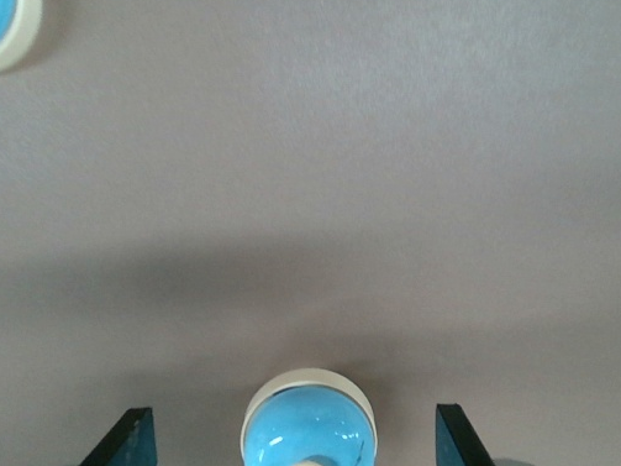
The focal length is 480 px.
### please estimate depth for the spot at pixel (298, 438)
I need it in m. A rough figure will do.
0.19 meters, roughly.

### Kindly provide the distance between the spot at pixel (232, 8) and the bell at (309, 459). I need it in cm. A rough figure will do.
Looks like 19 centimeters.

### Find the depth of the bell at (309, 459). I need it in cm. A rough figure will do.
It's about 19 centimeters away.

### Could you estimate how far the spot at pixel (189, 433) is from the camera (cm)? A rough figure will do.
I'd estimate 23 centimeters.

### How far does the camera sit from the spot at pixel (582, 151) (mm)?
208 millimeters.

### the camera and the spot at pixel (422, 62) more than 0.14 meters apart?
Yes

